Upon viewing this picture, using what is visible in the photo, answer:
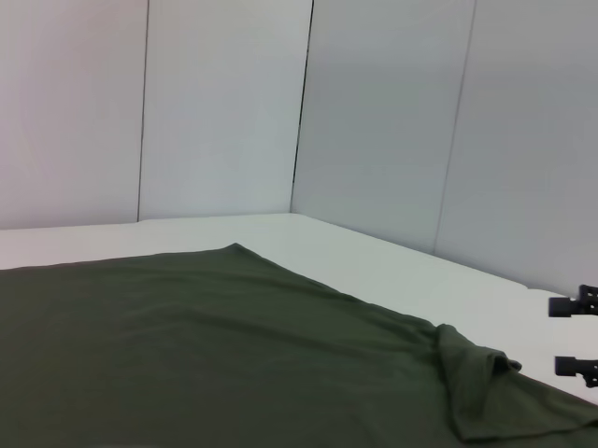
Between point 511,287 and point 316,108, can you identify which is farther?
point 316,108

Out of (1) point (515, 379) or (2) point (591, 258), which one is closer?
(1) point (515, 379)

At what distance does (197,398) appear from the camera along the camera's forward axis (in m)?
0.46

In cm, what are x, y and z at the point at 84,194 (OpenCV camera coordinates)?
(-35.1, -5.7, 96.6)

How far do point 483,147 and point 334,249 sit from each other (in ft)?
1.02

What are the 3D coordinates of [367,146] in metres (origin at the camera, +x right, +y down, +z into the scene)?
(0.150, -0.165, 1.140)

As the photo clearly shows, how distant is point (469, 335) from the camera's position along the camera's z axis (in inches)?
26.47

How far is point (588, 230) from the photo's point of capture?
87.1 cm

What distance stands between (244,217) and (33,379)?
0.75 m

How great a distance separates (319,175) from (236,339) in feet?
2.29

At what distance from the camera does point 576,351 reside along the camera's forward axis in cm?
66.3

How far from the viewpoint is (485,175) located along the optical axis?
978 mm

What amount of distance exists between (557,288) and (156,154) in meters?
0.72

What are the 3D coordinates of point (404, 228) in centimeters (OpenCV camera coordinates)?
(21.5, 0.0, 110.1)

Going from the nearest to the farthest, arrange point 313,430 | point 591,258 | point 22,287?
point 313,430, point 22,287, point 591,258

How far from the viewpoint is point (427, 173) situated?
105.5cm

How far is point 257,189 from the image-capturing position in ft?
4.00

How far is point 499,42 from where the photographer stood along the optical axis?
94.4 cm

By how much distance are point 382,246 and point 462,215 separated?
156 millimetres

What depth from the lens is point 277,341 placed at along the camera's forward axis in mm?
592

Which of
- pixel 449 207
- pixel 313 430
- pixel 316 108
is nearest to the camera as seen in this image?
pixel 313 430

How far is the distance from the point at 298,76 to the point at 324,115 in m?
0.10

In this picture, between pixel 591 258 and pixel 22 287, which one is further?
pixel 591 258
